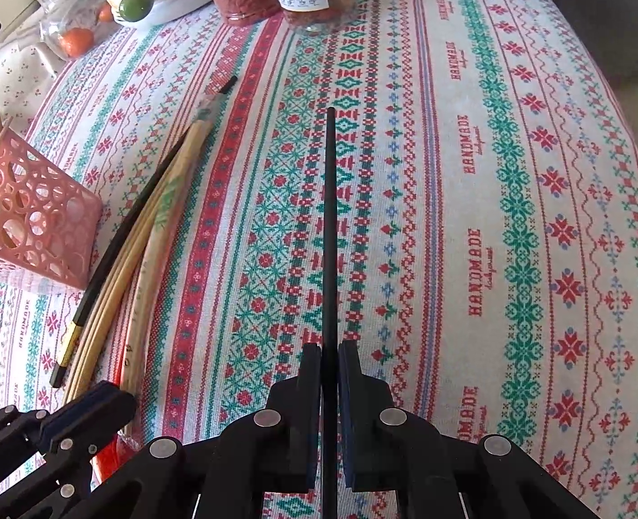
<question>camera to the surface at (87, 287) distance pls
I need it in centimetres. No need to be exact. Just the number.</question>
<answer>17</answer>
<question>how far away is the surface at (597, 339) from the camera in this shot
I need it in centimetres. No need to be exact. Just the number.</question>
<answer>13</answer>
<question>Taking depth into account, what's the distance between the surface at (597, 339) and the surface at (167, 335), in centimetres? No need to be exact. Just the number.</question>
<answer>25</answer>
<question>How far off is the surface at (491, 310) from whoever took this picture, in centimetres? No need to be exact. Just the number.</question>
<answer>15</answer>
<question>What depth does the camera see the surface at (254, 240) at, in centimetres? No need to be exact. Just the number.</question>
<answer>18</answer>
<question>Estimate, in the real 3D scene, the distance from the surface at (491, 310) to the surface at (470, 339). I need it in centimetres. No need to be exact. Just the number.</question>
<answer>2</answer>
